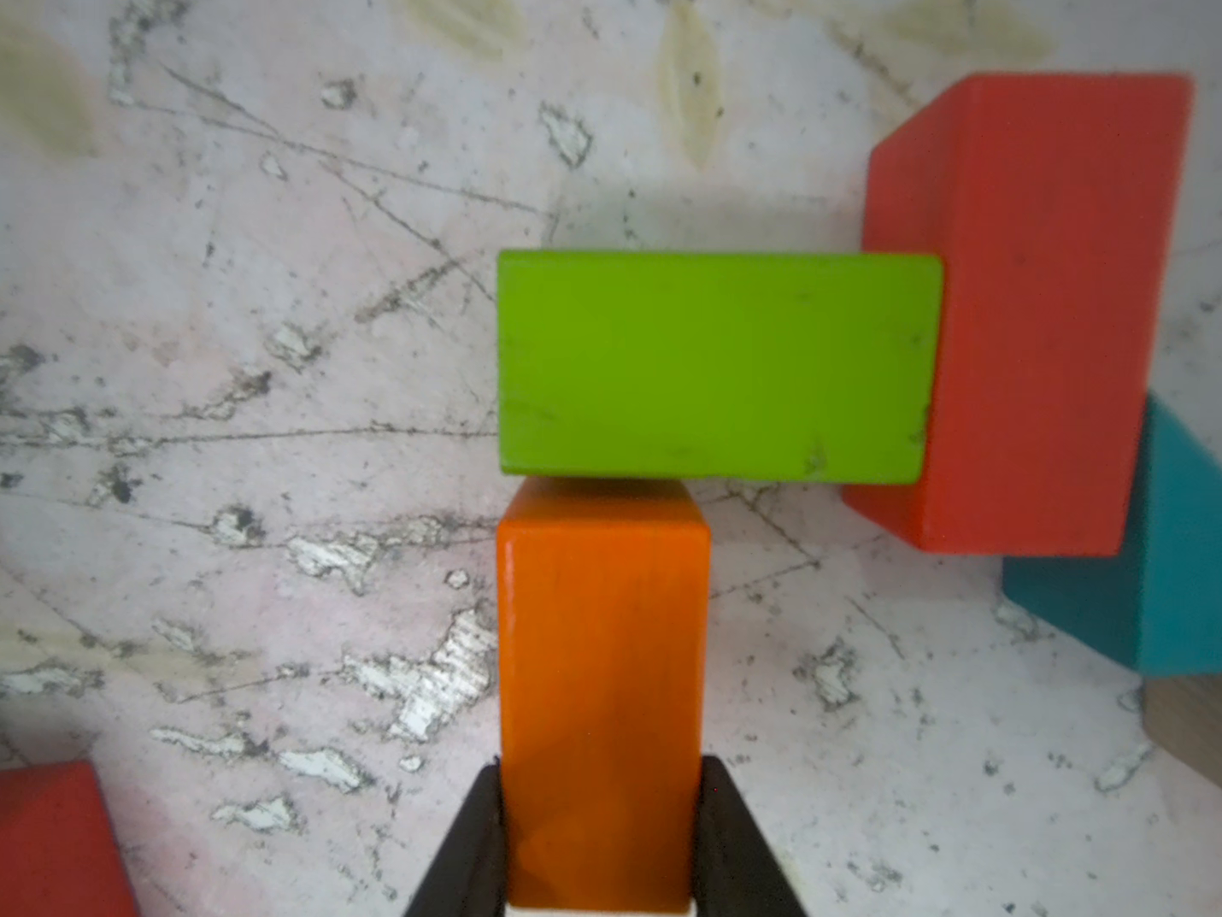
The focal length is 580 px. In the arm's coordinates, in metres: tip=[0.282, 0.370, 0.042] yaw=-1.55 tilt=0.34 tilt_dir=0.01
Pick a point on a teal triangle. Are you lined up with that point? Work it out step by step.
Teal triangle: at (1216, 572)
Going straight down, the gripper lands at: (593, 800)
Offset right in the image ≈ 0.089 m
Offset up in the image ≈ 0.039 m
Image right, in the arm's axes = (cos(yaw), sin(yaw)) = (cos(-1.55), sin(-1.55)) = (0.021, -1.000)
Image up, in the arm's axes = (-sin(yaw), cos(yaw)) = (1.000, 0.021)
Move = offset right × image right + offset up × image up = 0.089 × (0.021, -1.000) + 0.039 × (1.000, 0.021) = (0.041, -0.088) m
Target = tip + move = (0.282, 0.370) + (0.041, -0.088) = (0.323, 0.282) m
Distance to move = √(0.041² + (-0.088)²) = 0.097 m
Lined up (within 0.02 m)? 0.097 ≥ 0.02, so no
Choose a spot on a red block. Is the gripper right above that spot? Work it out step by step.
Red block: at (1037, 304)
Going straight down, the gripper lands at: (593, 800)
Offset right in the image ≈ 0.059 m
Offset up in the image ≈ 0.073 m
Image right, in the arm's axes = (cos(yaw), sin(yaw)) = (cos(-1.55), sin(-1.55)) = (0.021, -1.000)
Image up, in the arm's axes = (-sin(yaw), cos(yaw)) = (1.000, 0.021)
Move = offset right × image right + offset up × image up = 0.059 × (0.021, -1.000) + 0.073 × (1.000, 0.021) = (0.074, -0.057) m
Target = tip + move = (0.282, 0.370) + (0.074, -0.057) = (0.356, 0.313) m
Distance to move = √(0.074² + (-0.057)²) = 0.093 m
Lined up (within 0.02 m)? 0.093 ≥ 0.02, so no
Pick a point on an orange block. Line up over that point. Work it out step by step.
Orange block: at (604, 641)
Going straight down, the gripper lands at: (593, 800)
Offset right in the image ≈ 0.001 m
Offset up in the image ≈ 0.029 m
Image right, in the arm's axes = (cos(yaw), sin(yaw)) = (cos(-1.55), sin(-1.55)) = (0.021, -1.000)
Image up, in the arm's axes = (-sin(yaw), cos(yaw)) = (1.000, 0.021)
Move = offset right × image right + offset up × image up = 0.001 × (0.021, -1.000) + 0.029 × (1.000, 0.021) = (0.029, 0.000) m
Target = tip + move = (0.282, 0.370) + (0.029, 0.000) = (0.311, 0.370) m
Distance to move = √(0.029² + 0.000²) = 0.029 m
Lined up before moving (within 0.02 m)? 0.029 ≥ 0.02, so no
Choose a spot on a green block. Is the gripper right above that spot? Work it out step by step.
Green block: at (713, 365)
Going straight down, the gripper lands at: (593, 800)
Offset right in the image ≈ 0.015 m
Offset up in the image ≈ 0.066 m
Image right, in the arm's axes = (cos(yaw), sin(yaw)) = (cos(-1.55), sin(-1.55)) = (0.021, -1.000)
Image up, in the arm's axes = (-sin(yaw), cos(yaw)) = (1.000, 0.021)
Move = offset right × image right + offset up × image up = 0.015 × (0.021, -1.000) + 0.066 × (1.000, 0.021) = (0.066, -0.014) m
Target = tip + move = (0.282, 0.370) + (0.066, -0.014) = (0.348, 0.356) m
Distance to move = √(0.066² + (-0.014)²) = 0.067 m
Lined up (within 0.02 m)? 0.067 ≥ 0.02, so no
